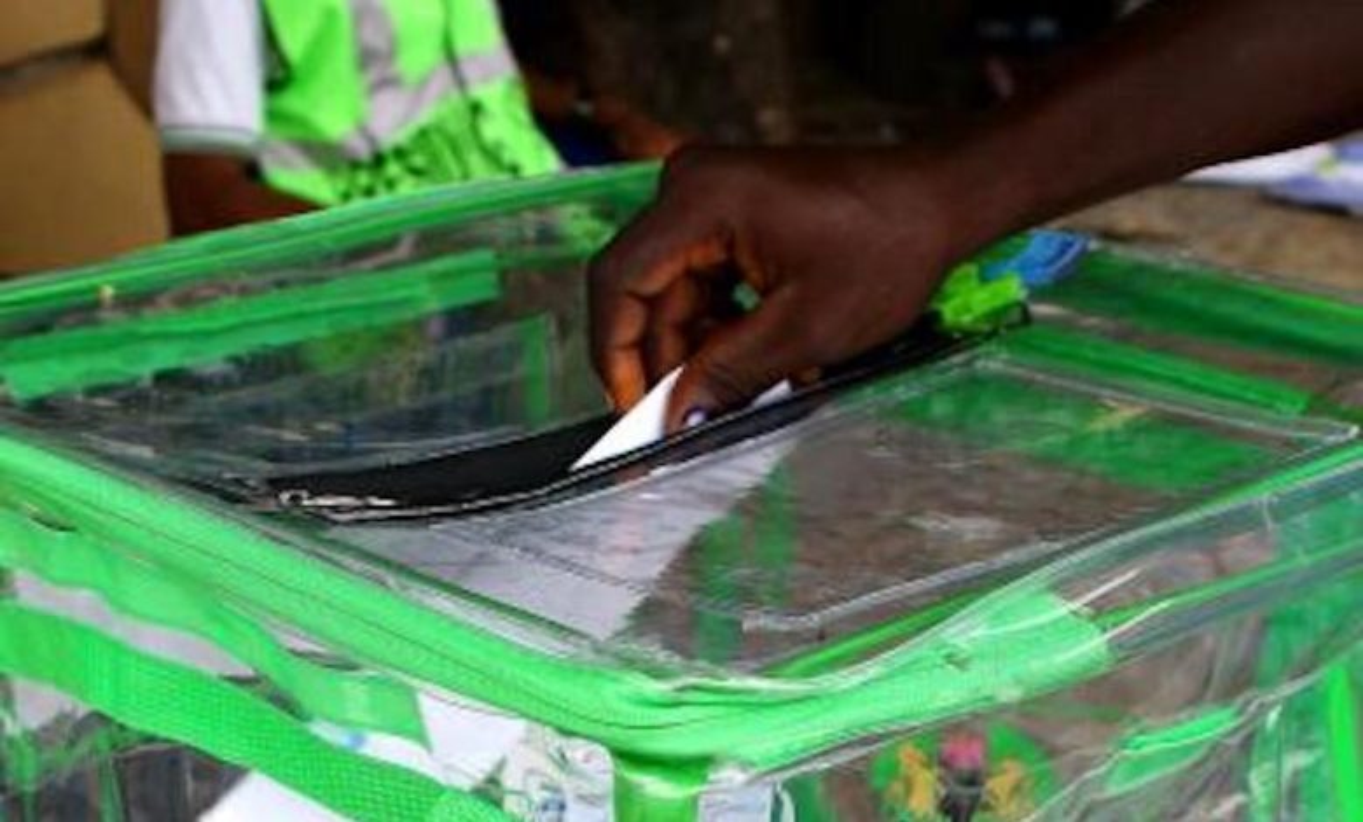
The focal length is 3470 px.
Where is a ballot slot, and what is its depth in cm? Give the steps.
Position in the image: (567, 443)
Edge pixels: (283, 506), (975, 338)
Size in the image = √((975 - 283)² + (506 - 338)²) = 712 px
Real size ≈ 29.0 cm
Distance = focal length · real size / size in the image = 3470 · 29.0 / 712 = 141.3 cm
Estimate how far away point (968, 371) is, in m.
1.510
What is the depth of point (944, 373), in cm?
150.5
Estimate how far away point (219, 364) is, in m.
1.548
